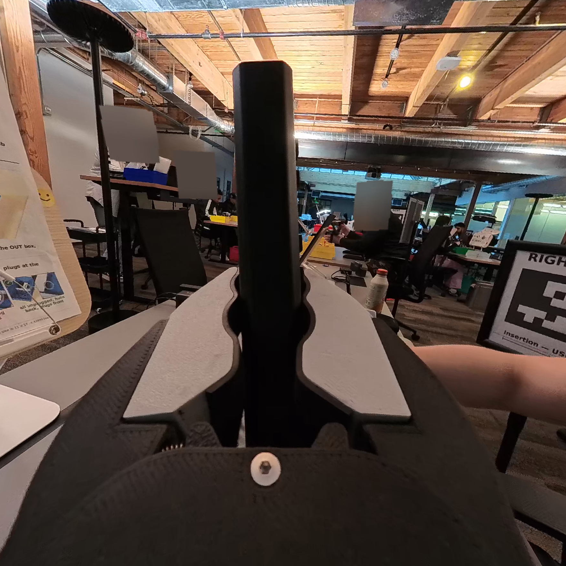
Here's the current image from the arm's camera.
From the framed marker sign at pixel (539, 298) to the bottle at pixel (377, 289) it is 44 centimeters.
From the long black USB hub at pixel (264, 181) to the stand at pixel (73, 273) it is 40 centimeters.
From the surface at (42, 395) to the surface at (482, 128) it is 696 centimeters.
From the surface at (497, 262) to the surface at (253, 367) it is 492 centimeters.
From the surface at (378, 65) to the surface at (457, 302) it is 397 centimeters.
